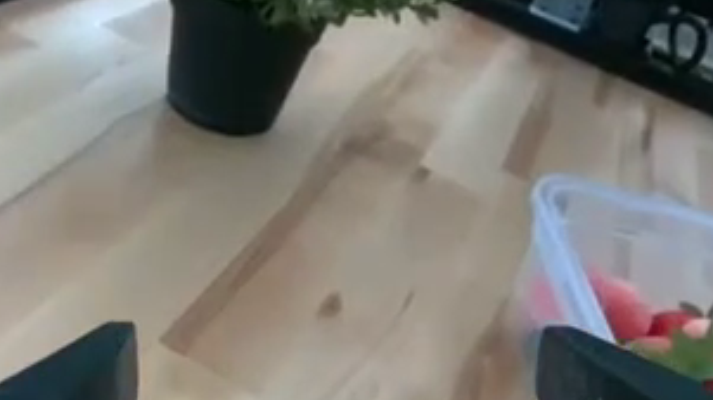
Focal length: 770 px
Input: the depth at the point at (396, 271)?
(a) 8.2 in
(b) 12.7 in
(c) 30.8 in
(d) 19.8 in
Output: (b)
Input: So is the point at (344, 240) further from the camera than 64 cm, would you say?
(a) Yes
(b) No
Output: (b)
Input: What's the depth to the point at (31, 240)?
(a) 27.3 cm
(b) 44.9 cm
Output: (a)
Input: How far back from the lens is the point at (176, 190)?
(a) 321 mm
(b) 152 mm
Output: (a)
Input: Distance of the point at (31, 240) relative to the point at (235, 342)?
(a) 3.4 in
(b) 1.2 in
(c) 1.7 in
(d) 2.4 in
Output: (a)
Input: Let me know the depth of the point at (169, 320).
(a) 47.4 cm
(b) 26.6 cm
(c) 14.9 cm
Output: (b)
